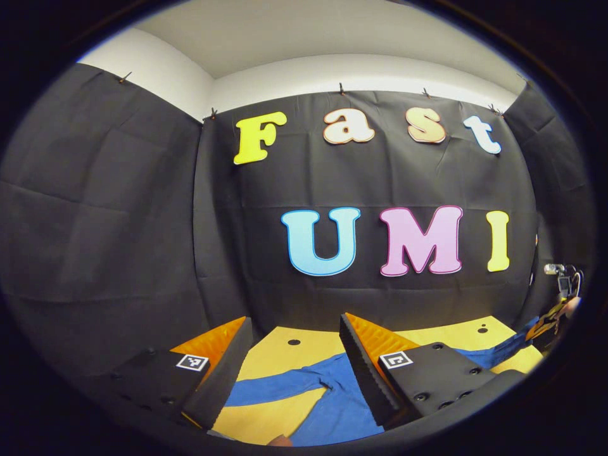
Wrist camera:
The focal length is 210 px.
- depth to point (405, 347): 8 centimetres
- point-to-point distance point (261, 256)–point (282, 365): 57 centimetres
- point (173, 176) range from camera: 89 centimetres
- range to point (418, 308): 71 centimetres
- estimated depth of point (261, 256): 93 centimetres
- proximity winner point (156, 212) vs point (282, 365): point (282, 365)
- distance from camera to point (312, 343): 70 centimetres
